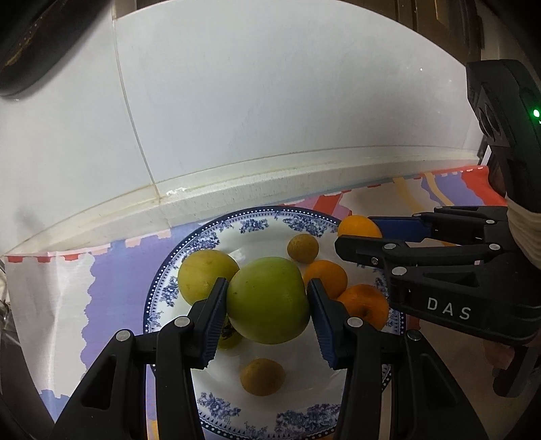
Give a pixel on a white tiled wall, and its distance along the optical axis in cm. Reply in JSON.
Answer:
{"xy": [270, 118], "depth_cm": 18.4}

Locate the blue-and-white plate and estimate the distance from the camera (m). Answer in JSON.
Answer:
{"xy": [236, 223], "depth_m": 0.216}

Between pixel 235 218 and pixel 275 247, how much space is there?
2.15 inches

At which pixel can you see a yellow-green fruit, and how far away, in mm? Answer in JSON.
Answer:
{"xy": [206, 279], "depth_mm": 134}

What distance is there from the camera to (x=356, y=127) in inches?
8.33

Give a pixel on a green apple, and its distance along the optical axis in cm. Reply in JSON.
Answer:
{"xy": [268, 299], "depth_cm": 9.1}

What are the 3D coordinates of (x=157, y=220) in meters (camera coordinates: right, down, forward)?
(-0.124, -0.011, 0.208)

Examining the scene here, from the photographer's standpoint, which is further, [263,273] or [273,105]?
[273,105]

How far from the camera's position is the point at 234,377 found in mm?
119

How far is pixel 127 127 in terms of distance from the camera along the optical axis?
0.14 meters

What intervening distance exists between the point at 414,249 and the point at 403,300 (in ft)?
0.11

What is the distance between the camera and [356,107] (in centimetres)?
19.2

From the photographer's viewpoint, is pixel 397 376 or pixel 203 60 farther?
pixel 203 60

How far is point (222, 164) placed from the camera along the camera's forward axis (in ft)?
0.67

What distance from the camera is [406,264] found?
8.1cm

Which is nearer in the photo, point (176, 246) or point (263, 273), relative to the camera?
point (263, 273)

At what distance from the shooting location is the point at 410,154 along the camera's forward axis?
10.13 inches

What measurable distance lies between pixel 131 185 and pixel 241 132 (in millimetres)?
130

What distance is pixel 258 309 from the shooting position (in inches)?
3.53

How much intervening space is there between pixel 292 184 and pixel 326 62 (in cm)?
14.3

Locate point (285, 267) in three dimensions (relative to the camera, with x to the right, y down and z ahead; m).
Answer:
(0.009, 0.019, 0.103)
